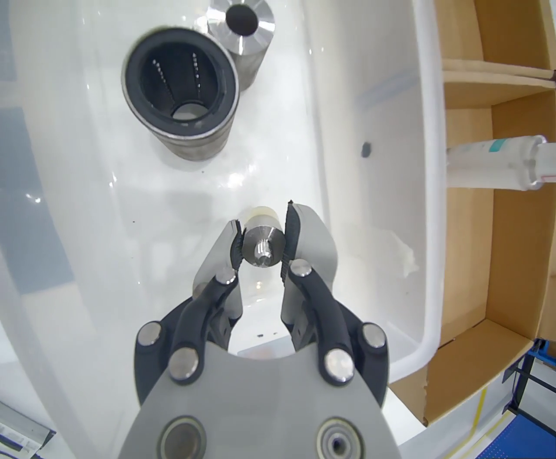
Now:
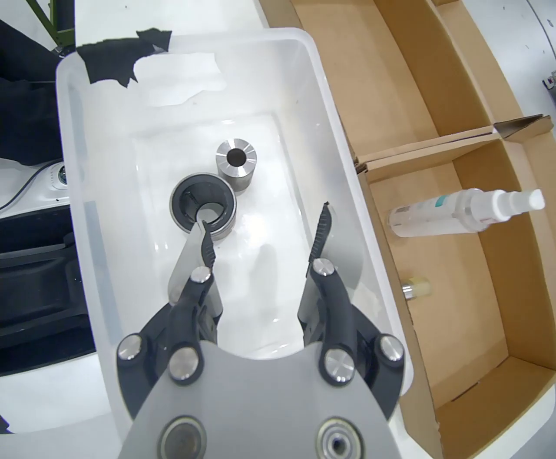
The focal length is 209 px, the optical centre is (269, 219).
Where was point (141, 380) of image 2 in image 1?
on the gripper
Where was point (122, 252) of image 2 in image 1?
[62, 163]
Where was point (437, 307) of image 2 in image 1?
hidden
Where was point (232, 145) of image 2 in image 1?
[235, 0]
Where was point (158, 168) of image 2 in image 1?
[114, 37]
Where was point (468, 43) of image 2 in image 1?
out of view
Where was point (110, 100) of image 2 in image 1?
out of view
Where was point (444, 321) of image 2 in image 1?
hidden
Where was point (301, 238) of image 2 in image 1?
[312, 171]
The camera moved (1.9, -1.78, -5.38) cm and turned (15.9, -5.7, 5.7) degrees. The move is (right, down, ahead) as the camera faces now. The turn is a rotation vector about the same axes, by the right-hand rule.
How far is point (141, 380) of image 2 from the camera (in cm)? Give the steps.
Same point in image 1: it moves with the camera, so can't triangulate
Depth by eye ≈ 6.0 cm
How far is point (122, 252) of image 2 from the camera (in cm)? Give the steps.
Same point in image 1: (62, 163)
Lens distortion: too large to triangulate
Depth by eye ≈ 21.3 cm
